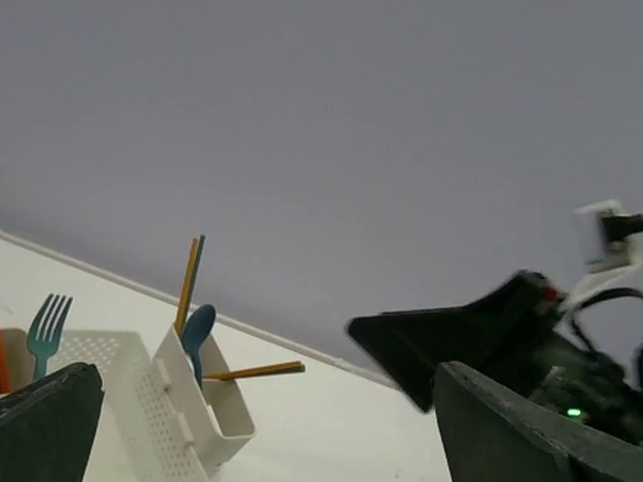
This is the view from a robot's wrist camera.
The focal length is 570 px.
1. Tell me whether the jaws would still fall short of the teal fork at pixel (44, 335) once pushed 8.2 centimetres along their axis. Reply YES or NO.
YES
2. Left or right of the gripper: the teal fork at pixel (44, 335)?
Left
